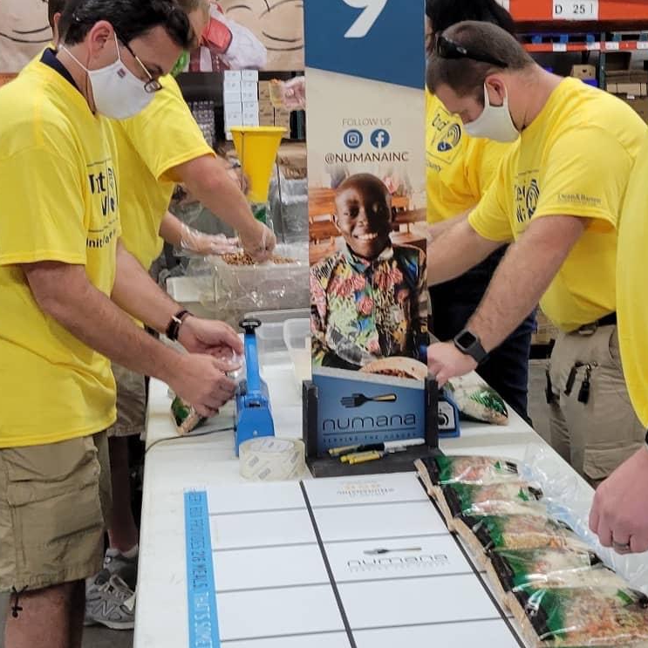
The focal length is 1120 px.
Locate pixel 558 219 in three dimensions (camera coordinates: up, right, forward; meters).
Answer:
(0.21, 0.48, 2.28)

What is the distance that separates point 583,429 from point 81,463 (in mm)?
1101

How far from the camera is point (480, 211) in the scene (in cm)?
289

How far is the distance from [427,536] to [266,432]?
0.51 m

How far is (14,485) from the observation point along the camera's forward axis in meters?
2.14

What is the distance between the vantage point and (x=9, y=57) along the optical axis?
509 centimetres

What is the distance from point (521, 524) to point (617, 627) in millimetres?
304

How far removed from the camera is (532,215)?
2.51 meters

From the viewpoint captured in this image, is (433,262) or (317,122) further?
(433,262)

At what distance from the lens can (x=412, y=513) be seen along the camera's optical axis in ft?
5.56

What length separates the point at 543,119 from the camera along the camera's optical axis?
2.52m

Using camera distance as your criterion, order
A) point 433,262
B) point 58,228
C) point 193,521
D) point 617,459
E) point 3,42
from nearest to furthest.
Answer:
point 193,521, point 58,228, point 617,459, point 433,262, point 3,42

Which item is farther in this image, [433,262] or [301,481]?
[433,262]

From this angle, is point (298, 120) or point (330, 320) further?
point (298, 120)

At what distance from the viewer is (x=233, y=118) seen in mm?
5346

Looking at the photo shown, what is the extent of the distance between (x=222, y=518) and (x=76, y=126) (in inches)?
33.6

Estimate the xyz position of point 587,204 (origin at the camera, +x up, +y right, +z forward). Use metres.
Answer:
(0.24, 0.54, 2.26)

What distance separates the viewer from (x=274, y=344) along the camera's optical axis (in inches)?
115

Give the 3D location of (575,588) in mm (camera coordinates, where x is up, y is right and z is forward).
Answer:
(-323, 307, 1348)

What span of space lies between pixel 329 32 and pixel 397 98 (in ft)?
0.51

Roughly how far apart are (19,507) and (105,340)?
1.24 ft

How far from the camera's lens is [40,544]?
218 centimetres

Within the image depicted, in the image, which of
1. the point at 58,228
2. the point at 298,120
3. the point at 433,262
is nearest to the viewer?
the point at 58,228
